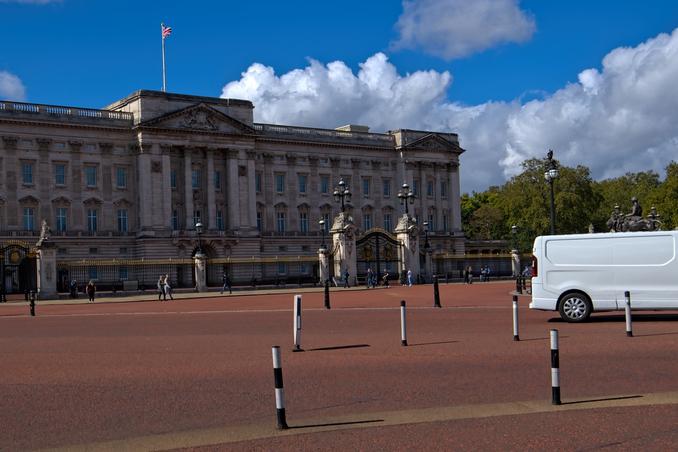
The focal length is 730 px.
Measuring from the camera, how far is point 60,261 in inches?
2197

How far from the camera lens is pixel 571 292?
19.0 meters

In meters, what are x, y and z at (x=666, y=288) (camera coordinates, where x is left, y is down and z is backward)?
(-7.71, 1.51, -18.35)

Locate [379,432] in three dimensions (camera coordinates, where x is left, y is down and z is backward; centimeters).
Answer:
(-39, 205, -731)

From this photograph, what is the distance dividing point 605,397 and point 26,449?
6.60 meters

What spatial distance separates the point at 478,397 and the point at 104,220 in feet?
216

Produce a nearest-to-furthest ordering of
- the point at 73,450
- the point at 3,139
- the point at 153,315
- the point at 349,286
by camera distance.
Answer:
the point at 73,450, the point at 153,315, the point at 349,286, the point at 3,139

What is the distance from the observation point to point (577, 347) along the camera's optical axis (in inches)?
546

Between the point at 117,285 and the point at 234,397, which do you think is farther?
the point at 117,285

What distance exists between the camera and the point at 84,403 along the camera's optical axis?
29.1 feet

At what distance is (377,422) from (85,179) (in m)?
66.7

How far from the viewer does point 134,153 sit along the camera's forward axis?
237 ft

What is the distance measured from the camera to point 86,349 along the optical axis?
1502 centimetres

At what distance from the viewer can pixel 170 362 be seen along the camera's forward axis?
1272 centimetres

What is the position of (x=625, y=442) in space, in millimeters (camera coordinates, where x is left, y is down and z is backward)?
(-2593, 1976, -6950)

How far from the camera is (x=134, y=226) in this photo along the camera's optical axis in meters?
71.8

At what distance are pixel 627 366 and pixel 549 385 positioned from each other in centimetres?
220

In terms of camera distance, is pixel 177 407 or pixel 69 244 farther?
pixel 69 244

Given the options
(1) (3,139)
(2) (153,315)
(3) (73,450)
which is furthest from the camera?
(1) (3,139)

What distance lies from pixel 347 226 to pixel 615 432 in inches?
1789

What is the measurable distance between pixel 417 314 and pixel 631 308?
7086mm

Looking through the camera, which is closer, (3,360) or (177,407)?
(177,407)

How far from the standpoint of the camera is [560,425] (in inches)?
300
